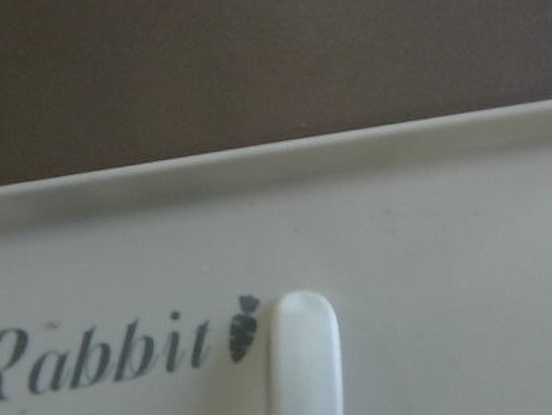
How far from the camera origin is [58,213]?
16.9cm

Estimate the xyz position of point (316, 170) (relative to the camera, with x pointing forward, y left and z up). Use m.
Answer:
(0.173, -0.011, 0.010)

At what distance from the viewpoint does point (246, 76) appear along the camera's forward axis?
0.593 ft

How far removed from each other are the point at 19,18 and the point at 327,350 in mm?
130

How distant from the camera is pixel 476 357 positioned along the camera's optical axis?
0.167 meters

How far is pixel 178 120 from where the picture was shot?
178mm

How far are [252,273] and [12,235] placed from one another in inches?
2.59

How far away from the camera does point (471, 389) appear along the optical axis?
0.166m

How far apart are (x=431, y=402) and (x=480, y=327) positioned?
0.077 feet

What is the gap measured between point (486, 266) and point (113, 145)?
0.355ft

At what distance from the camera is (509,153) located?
176 millimetres

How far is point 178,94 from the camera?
0.589 ft

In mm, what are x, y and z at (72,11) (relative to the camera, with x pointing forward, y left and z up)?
(183, 60, 58)

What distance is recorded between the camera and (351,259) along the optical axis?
6.72 inches

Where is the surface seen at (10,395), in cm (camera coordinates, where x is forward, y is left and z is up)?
(16.4, 6.9, -4.8)

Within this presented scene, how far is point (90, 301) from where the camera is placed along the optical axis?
0.551 ft

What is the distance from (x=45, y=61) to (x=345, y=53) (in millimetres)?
88
